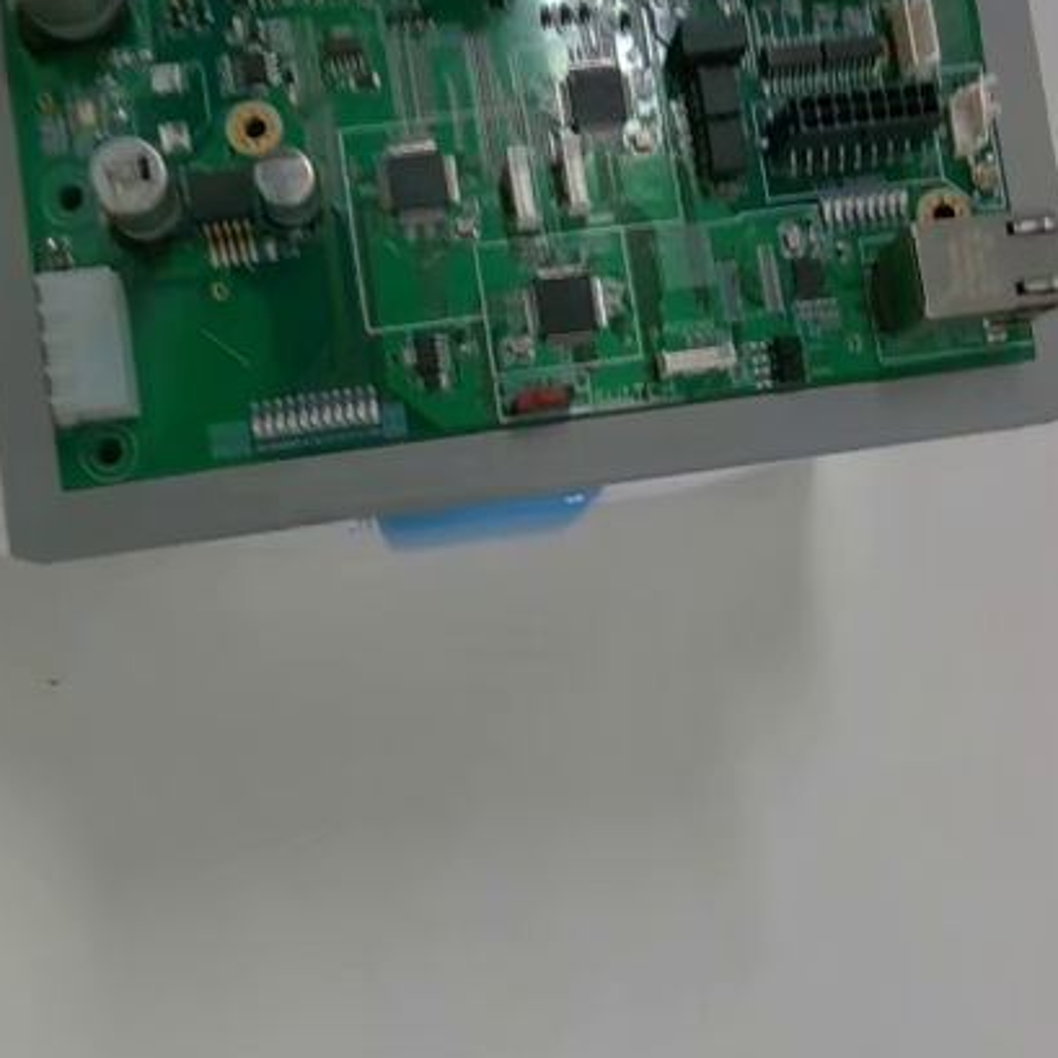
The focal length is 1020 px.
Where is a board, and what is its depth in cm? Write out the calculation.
Position in the image: (578, 192)
Edges: (16, 144), (976, 21)
Size in pixels = sqrt((976 - 16)^2 + (144 - 21)^2) = 968 px
Real size ≈ 16.9 cm
Depth = focal length * real size / size in pixels = 1020 * 16.9 / 968 = 17.8 cm
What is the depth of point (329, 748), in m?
0.316
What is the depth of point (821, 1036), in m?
0.317
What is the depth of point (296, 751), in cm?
31.5
